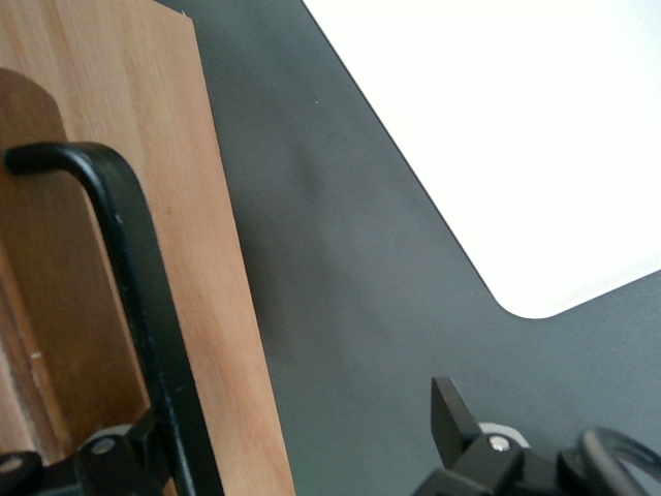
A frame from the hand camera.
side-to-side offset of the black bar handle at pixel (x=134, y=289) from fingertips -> left: 43 millimeters
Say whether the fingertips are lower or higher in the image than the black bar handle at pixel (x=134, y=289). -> lower
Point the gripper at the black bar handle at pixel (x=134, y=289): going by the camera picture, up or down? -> up
